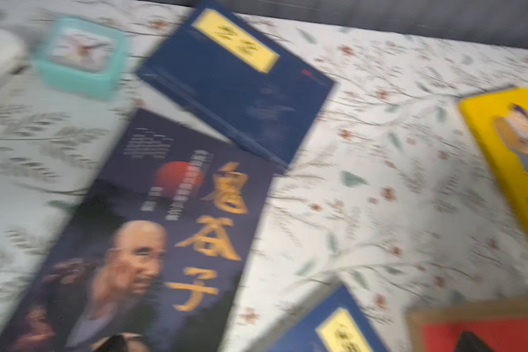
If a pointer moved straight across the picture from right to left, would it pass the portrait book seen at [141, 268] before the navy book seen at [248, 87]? no
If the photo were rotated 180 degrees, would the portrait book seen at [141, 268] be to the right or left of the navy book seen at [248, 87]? right
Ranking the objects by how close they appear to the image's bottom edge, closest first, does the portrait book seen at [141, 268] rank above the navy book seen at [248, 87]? yes
